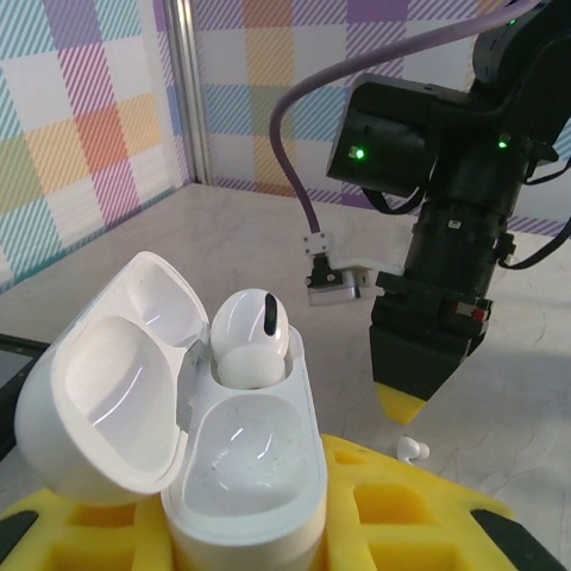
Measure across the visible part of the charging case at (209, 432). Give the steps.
Actual span ≈ 3.8 cm
Endpoints: (50, 347), (325, 494)
Apparent span = √((325 - 50)² + (494 - 347)²) = 312 px
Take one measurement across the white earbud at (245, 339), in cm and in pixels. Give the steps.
Actual span ≈ 1.4 cm
Endpoints: (211, 339), (288, 339)
Apparent span = 288 - 211 = 77 px
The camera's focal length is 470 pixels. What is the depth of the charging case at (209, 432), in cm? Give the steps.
Depth = focal length · actual span / apparent span = 470 · 3.8 / 312 = 5.7 cm
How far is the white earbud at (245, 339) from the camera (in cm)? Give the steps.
Depth = focal length · actual span / apparent span = 470 · 1.4 / 77 = 8.5 cm
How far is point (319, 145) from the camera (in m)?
0.80
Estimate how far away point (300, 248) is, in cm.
63.1
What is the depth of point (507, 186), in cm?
28.8
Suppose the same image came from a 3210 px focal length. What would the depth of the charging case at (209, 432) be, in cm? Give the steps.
Depth = focal length · actual span / apparent span = 3210 · 3.8 / 312 = 39.1 cm
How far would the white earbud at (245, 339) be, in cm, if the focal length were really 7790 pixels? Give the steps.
Depth = focal length · actual span / apparent span = 7790 · 1.4 / 77 = 141.6 cm
